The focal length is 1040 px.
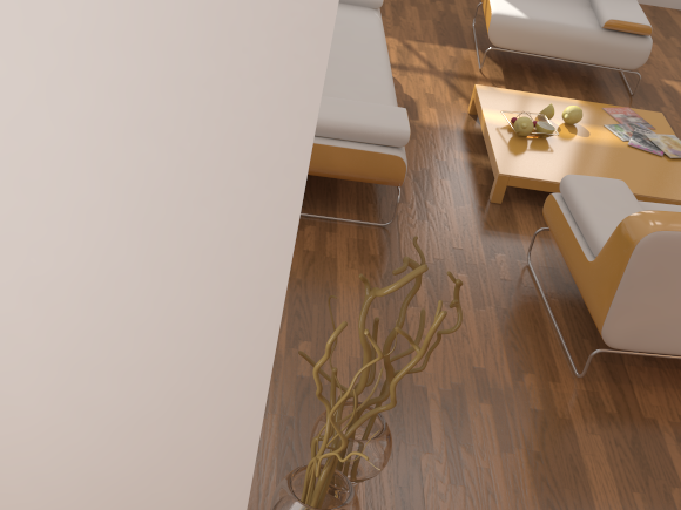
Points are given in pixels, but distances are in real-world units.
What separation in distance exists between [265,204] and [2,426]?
787 millimetres

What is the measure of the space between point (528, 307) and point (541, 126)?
50.9 inches

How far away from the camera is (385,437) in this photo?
2.49 meters

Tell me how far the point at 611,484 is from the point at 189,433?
1.67 meters

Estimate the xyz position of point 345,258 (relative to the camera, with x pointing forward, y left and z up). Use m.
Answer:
(4.16, -0.02, -0.01)

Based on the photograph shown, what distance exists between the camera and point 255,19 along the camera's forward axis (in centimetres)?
168

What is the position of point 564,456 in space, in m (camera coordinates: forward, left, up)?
(3.38, -0.72, -0.65)

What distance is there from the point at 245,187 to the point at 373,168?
2452 mm

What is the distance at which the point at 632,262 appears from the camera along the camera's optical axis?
3.45m

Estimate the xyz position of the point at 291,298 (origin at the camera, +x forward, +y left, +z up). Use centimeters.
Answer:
(386, 18, -16)

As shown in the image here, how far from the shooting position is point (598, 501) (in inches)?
127

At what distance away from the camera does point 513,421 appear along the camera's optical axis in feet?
11.4

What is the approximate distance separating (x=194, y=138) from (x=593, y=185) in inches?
103

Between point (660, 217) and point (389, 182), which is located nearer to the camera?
point (660, 217)

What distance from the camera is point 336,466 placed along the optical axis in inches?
90.7

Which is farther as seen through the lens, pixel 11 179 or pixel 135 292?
pixel 135 292

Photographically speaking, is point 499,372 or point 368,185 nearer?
point 499,372

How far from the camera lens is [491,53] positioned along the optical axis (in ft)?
21.1

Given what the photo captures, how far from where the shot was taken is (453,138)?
5294mm

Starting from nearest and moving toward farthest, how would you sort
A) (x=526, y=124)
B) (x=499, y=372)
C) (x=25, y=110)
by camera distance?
(x=25, y=110)
(x=499, y=372)
(x=526, y=124)

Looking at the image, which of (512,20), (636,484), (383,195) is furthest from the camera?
(512,20)

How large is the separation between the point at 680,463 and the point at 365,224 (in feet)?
5.27

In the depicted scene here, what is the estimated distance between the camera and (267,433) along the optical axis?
10.5 feet
